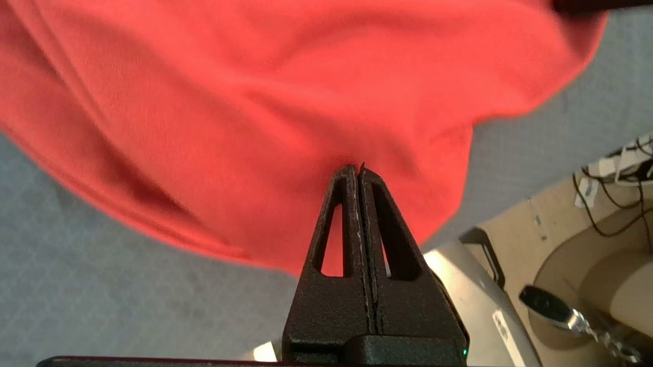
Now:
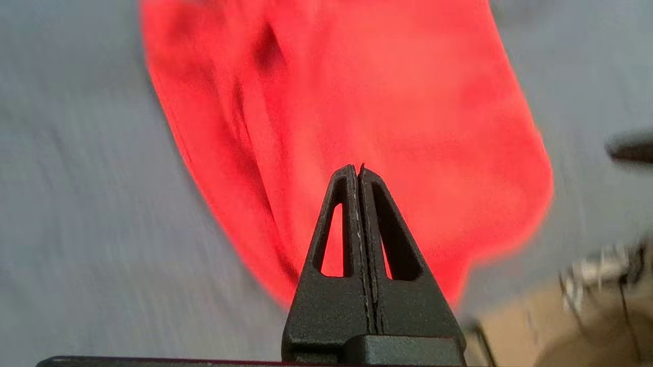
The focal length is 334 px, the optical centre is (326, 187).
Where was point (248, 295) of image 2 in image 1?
[94, 232]
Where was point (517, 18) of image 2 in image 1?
out of view
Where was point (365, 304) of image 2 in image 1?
on the gripper
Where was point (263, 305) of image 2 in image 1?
[126, 244]
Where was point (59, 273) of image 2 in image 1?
out of view
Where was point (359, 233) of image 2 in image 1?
on the gripper
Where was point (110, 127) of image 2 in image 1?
out of view
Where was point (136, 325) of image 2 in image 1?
out of view
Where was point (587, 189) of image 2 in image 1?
[638, 33]
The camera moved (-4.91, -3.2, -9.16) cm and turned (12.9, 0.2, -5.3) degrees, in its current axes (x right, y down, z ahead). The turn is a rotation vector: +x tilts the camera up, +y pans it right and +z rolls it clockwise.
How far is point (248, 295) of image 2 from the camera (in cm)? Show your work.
Match in image 1: (94, 232)
Lens distortion: small
Without the rotation = (94, 232) rotated by (-12.9, -0.2, 5.3) degrees = (74, 289)
Parallax in x = 74 − 248 = -174 px
Pixels from centre = 74 − 326 = -252 px
Depth = (focal length × move right − pixels from centre × move ahead) ÷ parallax = (334 × (-4.91) − (-252) × (-9.16)) ÷ (-174) = (-1639.94 − 2308.32) ÷ (-174) = -3948.26 ÷ (-174) = 22.7 cm
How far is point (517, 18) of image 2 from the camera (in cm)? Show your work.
Match in image 1: out of view, so can't triangulate
Depth ≈ 32.4 cm
